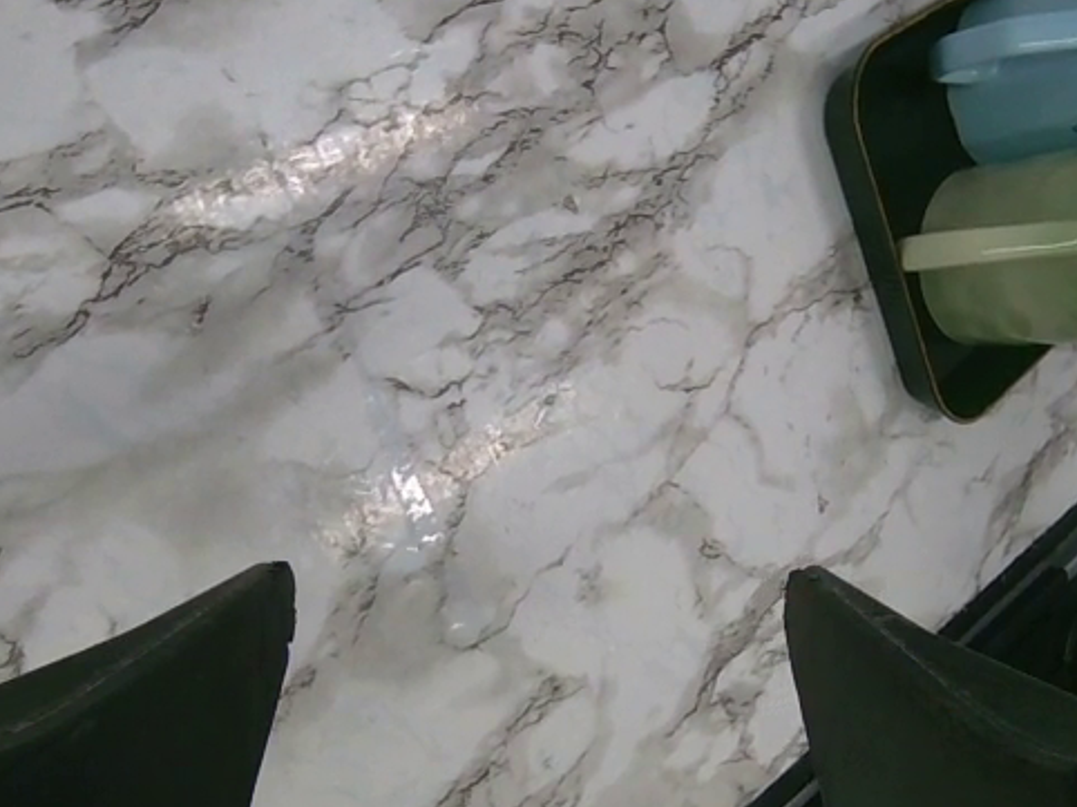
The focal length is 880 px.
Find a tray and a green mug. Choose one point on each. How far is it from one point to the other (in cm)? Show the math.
Tray: pixel (892, 139), depth ≈ 39.6 cm
Green mug: pixel (1075, 244), depth ≈ 35.0 cm
Difference in the image plane ≈ 8.3 cm
Depth difference = 39.6 - 35.0 = 4.6 cm
Distance = √(difference in the image plane² + depth difference²) = √(8.3² + 4.6²) = 9.5 cm
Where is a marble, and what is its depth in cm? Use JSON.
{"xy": [412, 262], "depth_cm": 28.3}
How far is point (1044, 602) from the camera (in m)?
0.514
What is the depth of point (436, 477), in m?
0.296
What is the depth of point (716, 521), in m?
0.368
